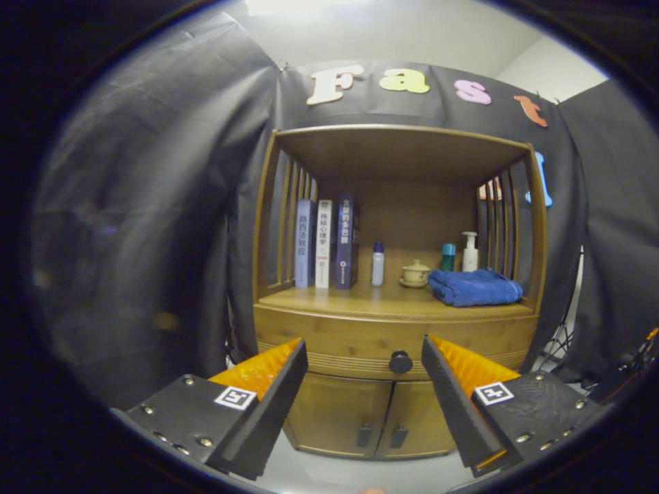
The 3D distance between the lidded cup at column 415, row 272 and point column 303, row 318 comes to 354 mm.
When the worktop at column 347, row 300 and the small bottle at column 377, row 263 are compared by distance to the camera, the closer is the worktop.
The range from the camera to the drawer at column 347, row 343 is 350 mm.
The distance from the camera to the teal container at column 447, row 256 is 578 mm.
